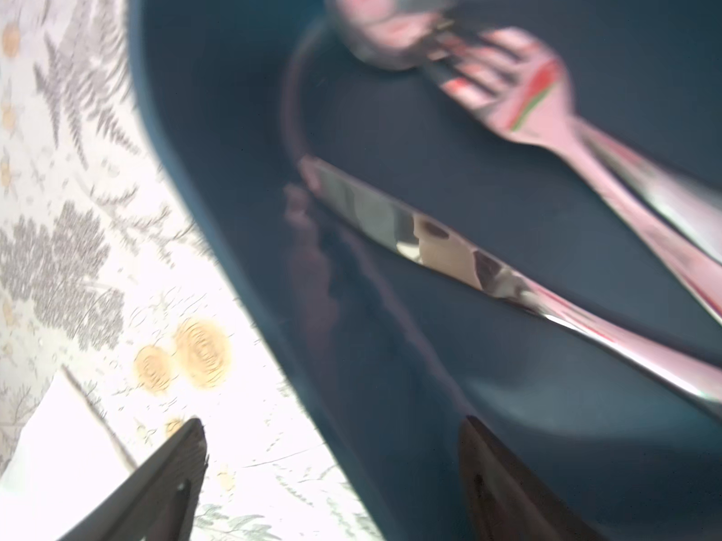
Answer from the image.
Is the spoon at x=381, y=33 sitting left or right of the fork at x=558, y=141 in the photo?
(A) right
(B) left
=> B
Should the robot move its gripper left or right to line up with the knife at x=465, y=262?
(A) left
(B) right
=> B
Moving the fork at x=558, y=141 toward the spoon at x=381, y=33: up or down, as seen in the picture?
(A) up
(B) down
=> A
would the gripper's fingertips end up short of the knife at x=465, y=262 after going 30 mm forward?
(A) No
(B) Yes
=> B
Will moving the gripper forward by 80 mm overshoot the fork at x=558, y=141 at the fingertips?
(A) Yes
(B) No
=> A
As seen in the frame, should the fork at x=558, y=141 be carried up or down to reach the knife at x=465, y=262?
(A) up
(B) down
=> B
